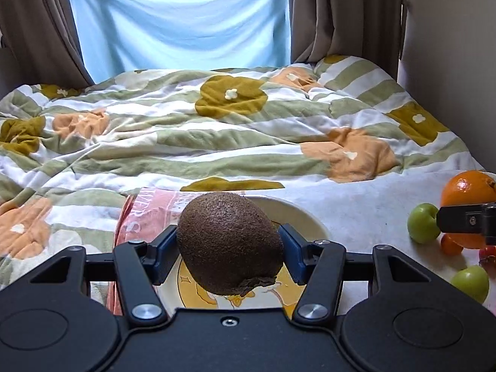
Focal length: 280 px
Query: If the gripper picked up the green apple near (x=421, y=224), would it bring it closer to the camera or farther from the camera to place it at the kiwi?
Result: closer
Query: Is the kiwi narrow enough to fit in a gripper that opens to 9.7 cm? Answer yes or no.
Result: yes
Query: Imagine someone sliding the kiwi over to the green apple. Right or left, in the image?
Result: right
